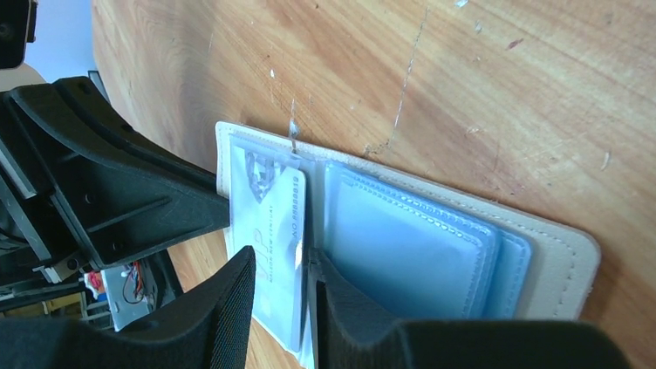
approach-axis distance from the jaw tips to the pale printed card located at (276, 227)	1.7cm
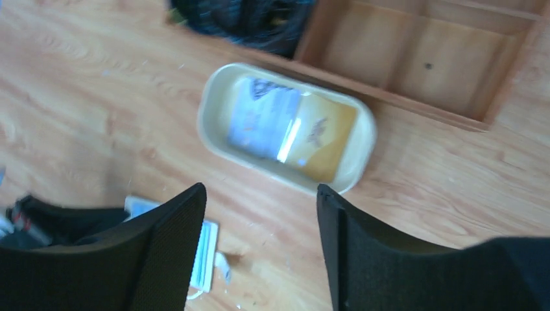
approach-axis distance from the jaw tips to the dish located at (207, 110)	17.1cm
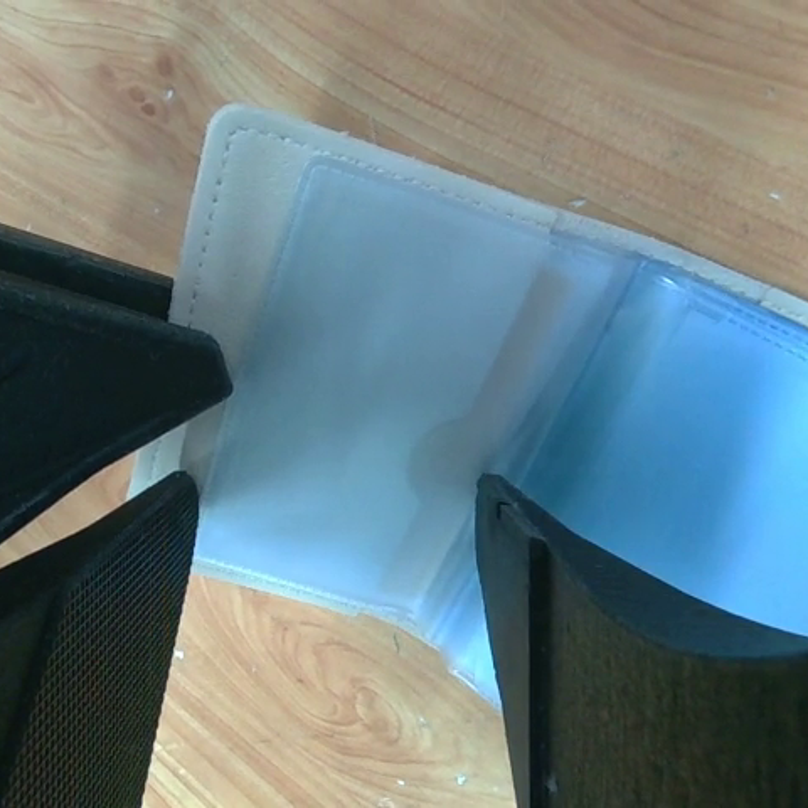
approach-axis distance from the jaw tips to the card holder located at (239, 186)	2.0cm
